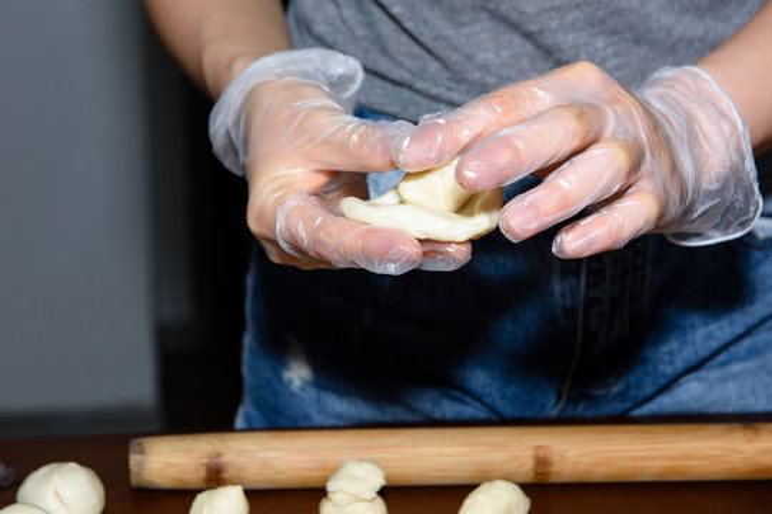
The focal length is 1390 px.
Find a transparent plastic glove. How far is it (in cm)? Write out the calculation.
Position in the image: (604, 157)
Opposite edges: (398, 140), (755, 172)
Apparent size = sqrt((755 - 398)**2 + (172 - 140)**2) = 358 px
Real size ~ 18.2 cm
Distance = focal length * real size / apparent size = 1390 * 18.2 / 358 = 70.7 cm
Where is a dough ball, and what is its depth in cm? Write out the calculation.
Position in the image: (429, 219)
Opposite edges: (340, 210), (498, 219)
Apparent size = sqrt((498 - 340)**2 + (219 - 210)**2) = 158 px
Real size ~ 8.3 cm
Distance = focal length * real size / apparent size = 1390 * 8.3 / 158 = 73.0 cm
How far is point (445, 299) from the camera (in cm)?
88.9
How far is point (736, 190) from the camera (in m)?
0.797
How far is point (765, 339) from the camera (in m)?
0.892
